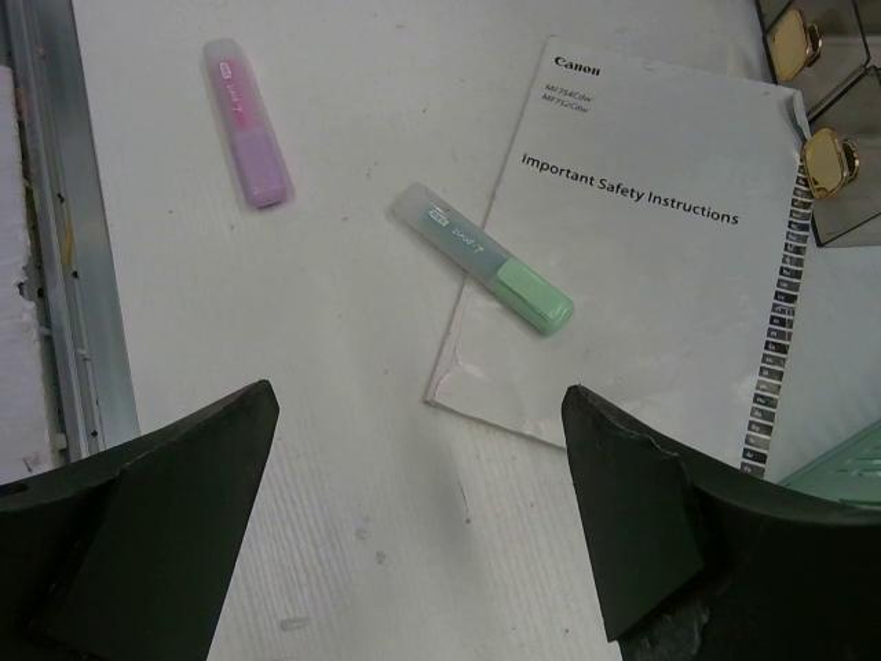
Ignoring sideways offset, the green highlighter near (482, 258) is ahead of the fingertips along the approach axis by one hundred forty-one millimetres.
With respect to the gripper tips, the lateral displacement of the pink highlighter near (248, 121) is one hundred nine millimetres left.
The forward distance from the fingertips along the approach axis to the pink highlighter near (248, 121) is two hundred seventeen millimetres.
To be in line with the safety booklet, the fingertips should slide one hundred twenty-five millimetres right.
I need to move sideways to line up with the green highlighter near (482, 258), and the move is twenty-eight millimetres right.
